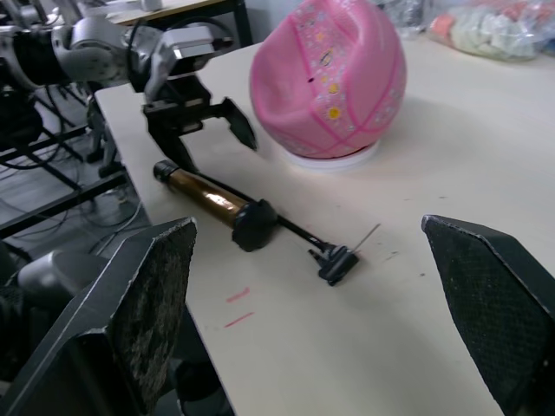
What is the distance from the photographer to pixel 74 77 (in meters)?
0.365

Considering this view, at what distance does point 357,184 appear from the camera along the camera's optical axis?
0.336 metres

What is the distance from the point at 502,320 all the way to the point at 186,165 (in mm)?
337

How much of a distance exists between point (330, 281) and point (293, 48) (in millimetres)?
233

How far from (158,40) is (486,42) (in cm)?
51.0

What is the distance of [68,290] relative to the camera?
36.8cm

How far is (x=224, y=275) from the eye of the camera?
10.42 inches

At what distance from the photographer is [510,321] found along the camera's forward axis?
0.065 metres

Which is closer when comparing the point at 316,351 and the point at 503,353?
the point at 503,353

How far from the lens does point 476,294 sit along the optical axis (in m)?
0.076

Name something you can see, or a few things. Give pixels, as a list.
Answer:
- needle (368, 234)

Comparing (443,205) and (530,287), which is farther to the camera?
(443,205)

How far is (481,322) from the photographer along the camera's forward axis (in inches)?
2.90

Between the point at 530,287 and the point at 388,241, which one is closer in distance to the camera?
the point at 530,287

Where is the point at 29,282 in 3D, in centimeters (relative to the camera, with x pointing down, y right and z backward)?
(8.5, -27.6, -37.4)

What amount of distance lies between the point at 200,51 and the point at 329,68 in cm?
12.0

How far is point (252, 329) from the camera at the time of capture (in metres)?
0.224

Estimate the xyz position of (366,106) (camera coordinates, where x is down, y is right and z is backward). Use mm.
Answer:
(-88, 79, -302)
